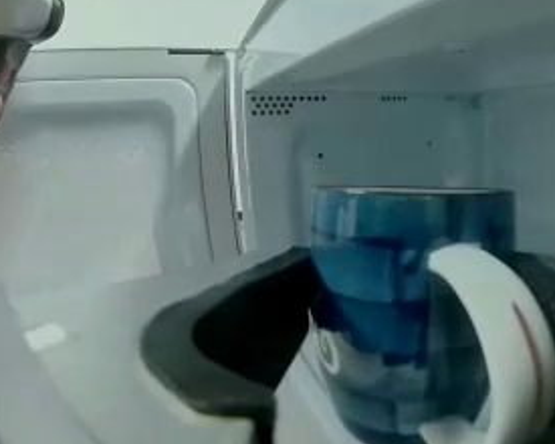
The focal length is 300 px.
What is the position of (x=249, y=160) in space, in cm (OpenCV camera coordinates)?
(-2.2, -4.5, 24.3)

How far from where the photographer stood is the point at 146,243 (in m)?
0.270

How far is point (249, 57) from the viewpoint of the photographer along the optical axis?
191 mm

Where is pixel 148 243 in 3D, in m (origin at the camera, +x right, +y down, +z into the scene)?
(-0.104, 0.020, 0.270)

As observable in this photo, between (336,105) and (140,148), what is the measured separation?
0.513 feet

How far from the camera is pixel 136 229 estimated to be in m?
0.266

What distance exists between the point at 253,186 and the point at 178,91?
90 mm

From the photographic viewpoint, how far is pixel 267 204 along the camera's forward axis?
26.0 cm

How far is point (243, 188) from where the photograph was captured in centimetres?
25.4

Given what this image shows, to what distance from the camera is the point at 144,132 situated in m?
0.237

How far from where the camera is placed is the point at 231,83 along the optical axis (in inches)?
8.78

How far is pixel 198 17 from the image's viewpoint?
2.577 m
